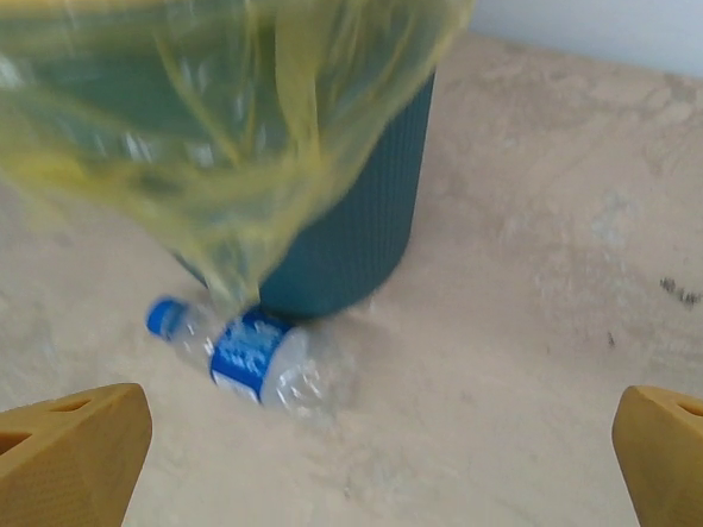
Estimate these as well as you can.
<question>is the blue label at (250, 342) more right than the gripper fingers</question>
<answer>no</answer>
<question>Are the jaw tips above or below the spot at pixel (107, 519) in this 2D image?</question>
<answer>above</answer>
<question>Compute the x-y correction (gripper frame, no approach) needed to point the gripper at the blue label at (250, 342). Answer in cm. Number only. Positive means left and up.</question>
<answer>+8.6, -12.5</answer>
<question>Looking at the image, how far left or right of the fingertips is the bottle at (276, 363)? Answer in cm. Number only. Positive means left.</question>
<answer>+6.7</answer>
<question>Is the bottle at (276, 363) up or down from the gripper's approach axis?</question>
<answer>down</answer>
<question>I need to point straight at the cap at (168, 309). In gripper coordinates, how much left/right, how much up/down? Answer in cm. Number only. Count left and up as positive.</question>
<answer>+15.6, -12.7</answer>
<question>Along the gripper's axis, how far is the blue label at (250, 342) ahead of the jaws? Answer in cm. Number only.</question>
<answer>17.2</answer>
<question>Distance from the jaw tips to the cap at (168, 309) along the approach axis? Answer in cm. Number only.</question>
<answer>21.0</answer>
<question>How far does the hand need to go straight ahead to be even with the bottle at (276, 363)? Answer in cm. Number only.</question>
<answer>16.1</answer>
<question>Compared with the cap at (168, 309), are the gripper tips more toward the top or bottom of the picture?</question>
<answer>bottom</answer>
